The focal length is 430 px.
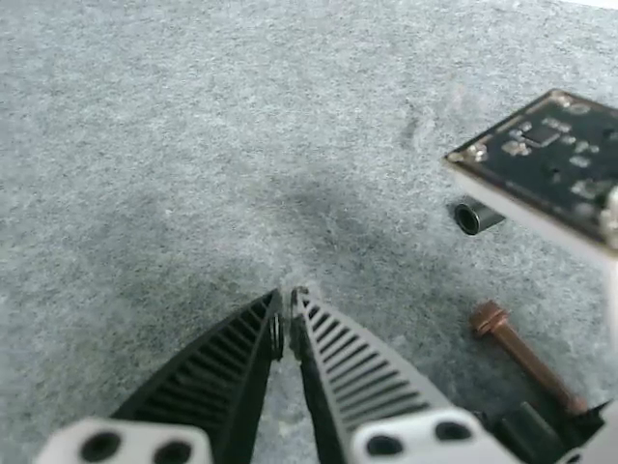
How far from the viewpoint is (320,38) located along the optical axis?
1.155 feet

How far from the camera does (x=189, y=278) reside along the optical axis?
8.72 inches

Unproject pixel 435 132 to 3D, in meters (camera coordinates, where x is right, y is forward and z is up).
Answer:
(0.081, 0.278, 0.064)

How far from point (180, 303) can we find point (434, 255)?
12.9cm

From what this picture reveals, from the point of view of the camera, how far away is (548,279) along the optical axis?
211mm

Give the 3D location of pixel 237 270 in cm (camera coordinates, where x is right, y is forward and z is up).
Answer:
(-3.7, 22.3, -1.9)

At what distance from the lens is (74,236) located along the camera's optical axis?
24.1cm

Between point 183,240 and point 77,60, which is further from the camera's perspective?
point 77,60

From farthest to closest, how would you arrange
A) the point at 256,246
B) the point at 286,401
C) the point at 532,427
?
the point at 256,246, the point at 286,401, the point at 532,427

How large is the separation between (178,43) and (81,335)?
255 mm

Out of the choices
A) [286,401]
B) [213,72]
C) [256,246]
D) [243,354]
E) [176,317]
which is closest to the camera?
[243,354]

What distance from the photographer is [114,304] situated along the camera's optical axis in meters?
0.214

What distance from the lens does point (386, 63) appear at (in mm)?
326

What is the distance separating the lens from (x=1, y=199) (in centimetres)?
26.0

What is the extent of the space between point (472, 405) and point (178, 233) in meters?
0.167

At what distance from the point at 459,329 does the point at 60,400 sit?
0.177 m

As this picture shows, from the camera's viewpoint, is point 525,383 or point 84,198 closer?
point 525,383

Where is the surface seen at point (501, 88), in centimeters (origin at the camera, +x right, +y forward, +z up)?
(13.2, 30.1, 10.0)

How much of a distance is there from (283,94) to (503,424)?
0.244m

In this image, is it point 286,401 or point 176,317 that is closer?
point 286,401

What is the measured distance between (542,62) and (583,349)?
0.726 ft

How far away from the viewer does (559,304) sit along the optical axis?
203 mm

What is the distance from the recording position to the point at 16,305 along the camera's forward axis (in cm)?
21.6
